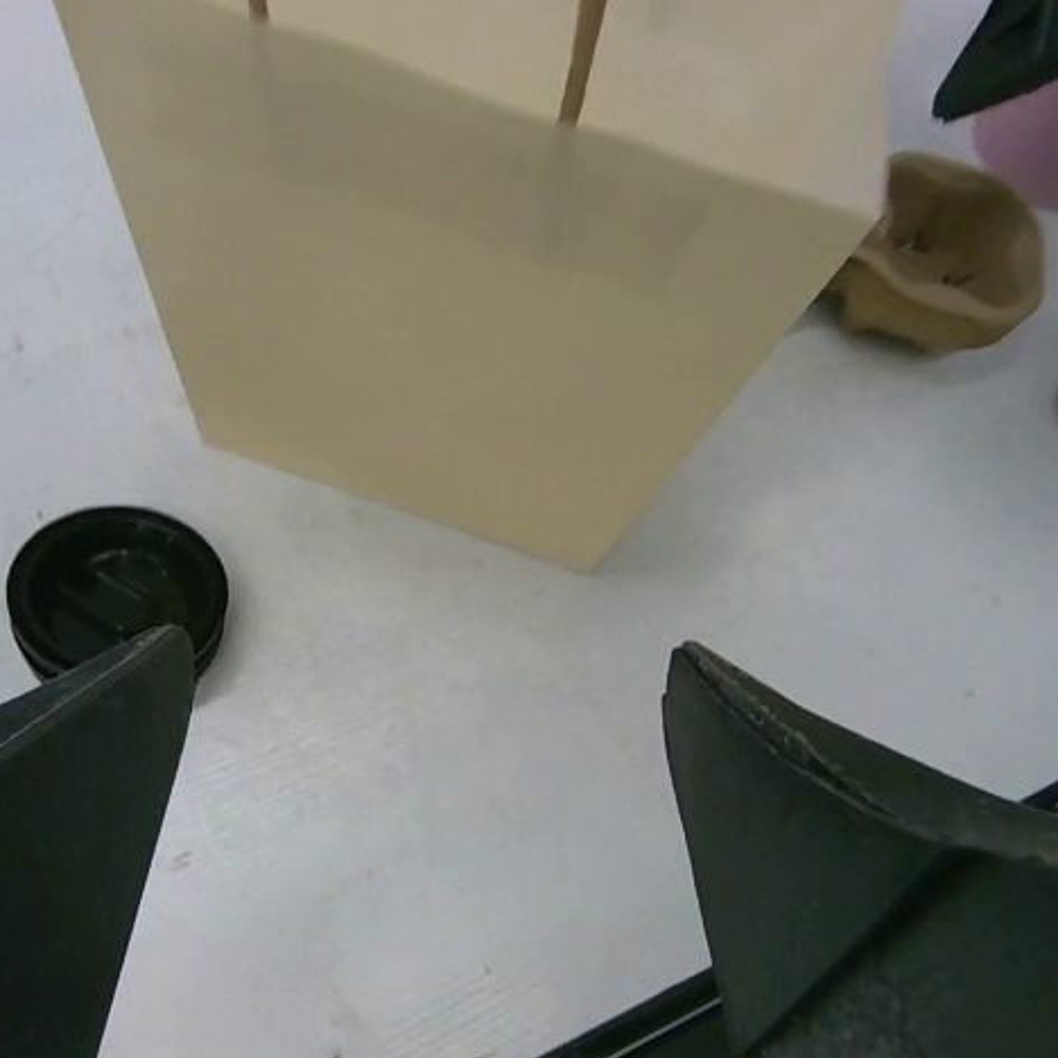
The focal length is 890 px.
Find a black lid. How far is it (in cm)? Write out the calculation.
Pixel: (100, 577)
Endpoints: (7, 592), (227, 592)
Apparent size = 227 − 7 = 220 px
Real size ≈ 8.9 cm
Distance from the camera = focal length × real size ÷ apparent size = 890 × 8.9 ÷ 220 = 36.0 cm
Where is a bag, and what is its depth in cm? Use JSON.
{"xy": [451, 304], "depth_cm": 27.7}
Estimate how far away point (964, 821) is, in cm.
7.4
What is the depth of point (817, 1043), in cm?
8.4
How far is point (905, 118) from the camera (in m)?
0.588
